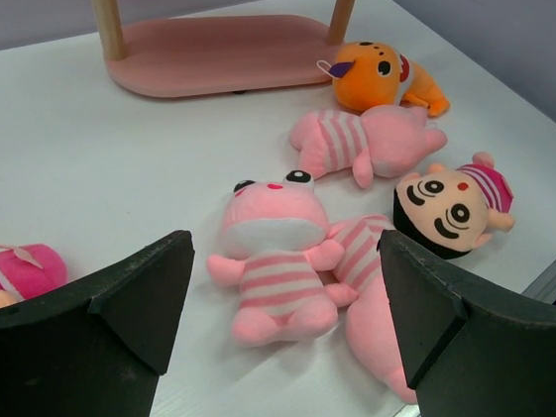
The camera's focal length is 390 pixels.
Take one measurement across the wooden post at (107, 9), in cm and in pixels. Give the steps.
Physical size ≈ 3.1 cm
Endpoints: (94, 12), (117, 8)
Apparent size = √((117 − 94)² + (12 − 8)²) = 23 px
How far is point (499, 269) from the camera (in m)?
0.49
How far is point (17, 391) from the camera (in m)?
0.06
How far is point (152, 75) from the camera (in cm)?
55.1
